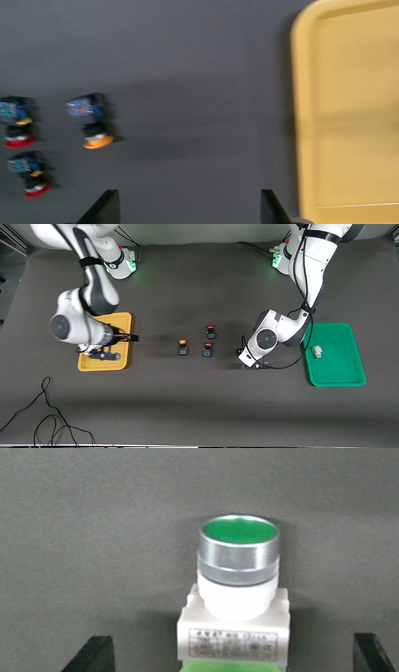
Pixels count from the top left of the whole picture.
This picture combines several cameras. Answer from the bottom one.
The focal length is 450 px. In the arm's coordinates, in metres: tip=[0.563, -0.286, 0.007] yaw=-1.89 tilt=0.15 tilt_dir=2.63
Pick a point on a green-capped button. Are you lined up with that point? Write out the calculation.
Green-capped button: pixel (232, 616)
Going straight down, the gripper lands at: (235, 666)
Error right in the picture ≈ 0.001 m
Error up in the picture ≈ 0.027 m
Picture right, in the arm's axes = (cos(yaw), sin(yaw)) = (cos(-1.89), sin(-1.89)) = (-0.314, -0.949)
Picture up, in the arm's axes = (-sin(yaw), cos(yaw)) = (0.949, -0.314)
Move = error right * picture right + error up * picture up = 0.001 * (-0.314, -0.949) + 0.027 * (0.949, -0.314) = (0.025, -0.009) m
New position = tip + move = (0.563, -0.286) + (0.025, -0.009) = (0.588, -0.295) m
Distance to move = sqrt(0.025^2 + (-0.009)^2) = 0.027 m
Lined up (within 0.02 m)? 0.027 >= 0.02, so no
